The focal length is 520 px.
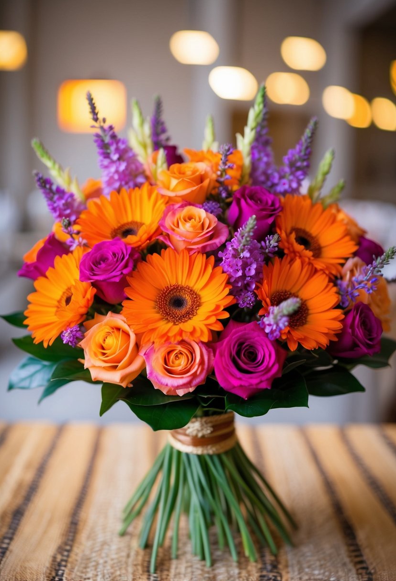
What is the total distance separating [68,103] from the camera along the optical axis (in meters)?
4.48

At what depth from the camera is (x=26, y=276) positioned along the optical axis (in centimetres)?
72

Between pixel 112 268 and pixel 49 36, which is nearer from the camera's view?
pixel 112 268

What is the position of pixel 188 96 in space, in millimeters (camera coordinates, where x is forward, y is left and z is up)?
(5772, 101, 2157)

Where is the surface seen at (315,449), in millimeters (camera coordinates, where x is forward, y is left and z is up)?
(1034, -234, -317)

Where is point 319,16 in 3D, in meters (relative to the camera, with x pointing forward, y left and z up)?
(5.61, -1.31, 2.96)

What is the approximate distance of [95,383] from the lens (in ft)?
2.31

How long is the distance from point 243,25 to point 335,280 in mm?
5543

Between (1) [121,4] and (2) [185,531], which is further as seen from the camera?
(1) [121,4]

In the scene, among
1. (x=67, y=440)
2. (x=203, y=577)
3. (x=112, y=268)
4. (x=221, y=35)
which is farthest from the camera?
(x=221, y=35)

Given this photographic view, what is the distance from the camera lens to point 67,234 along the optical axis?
0.68 meters

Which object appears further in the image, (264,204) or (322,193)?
(322,193)

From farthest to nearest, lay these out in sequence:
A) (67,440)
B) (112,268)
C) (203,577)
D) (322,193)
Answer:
(322,193), (67,440), (203,577), (112,268)

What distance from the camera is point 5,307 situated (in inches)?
144

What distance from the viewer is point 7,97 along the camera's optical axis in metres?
5.57

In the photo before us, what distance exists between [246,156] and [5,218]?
15.7 feet

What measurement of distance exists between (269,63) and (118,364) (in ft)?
18.3

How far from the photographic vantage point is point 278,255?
66cm

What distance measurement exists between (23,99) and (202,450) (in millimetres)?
5699

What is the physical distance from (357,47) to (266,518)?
5624 mm

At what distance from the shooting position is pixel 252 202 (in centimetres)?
61

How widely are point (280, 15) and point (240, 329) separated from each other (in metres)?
5.87

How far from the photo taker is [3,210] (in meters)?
5.09
